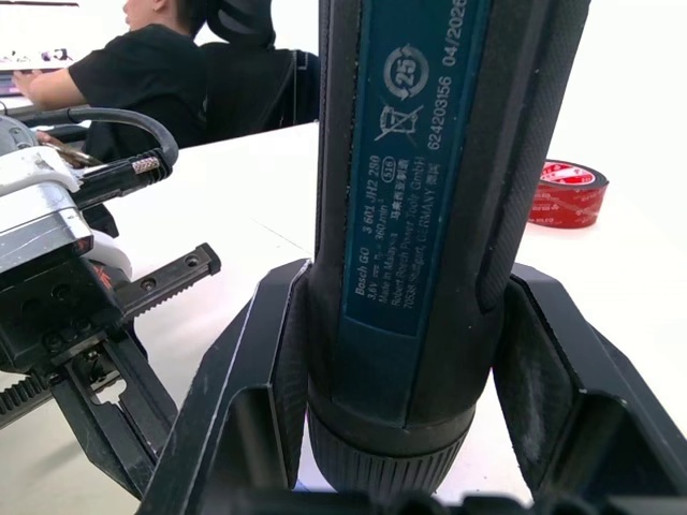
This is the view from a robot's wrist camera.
- If I'm looking through this camera, how far away is the point at (28, 141)?
- 5.2 inches from the camera.
- How far do you reckon the point at (144, 302) is from the point at (357, 267)?
- The distance is about 5.5 inches.
- distance from camera to the point at (494, 79)?
- It's about 2.1 inches away.
- how far apart the point at (494, 79) and the point at (558, 462)
- About 2.2 inches apart.
- Any idea how far the point at (28, 141) is from the point at (39, 270)?
- It comes to 1.7 inches.
- Which has the larger depth value, the point at (396, 307) or the point at (144, 302)?
- It would be the point at (144, 302).
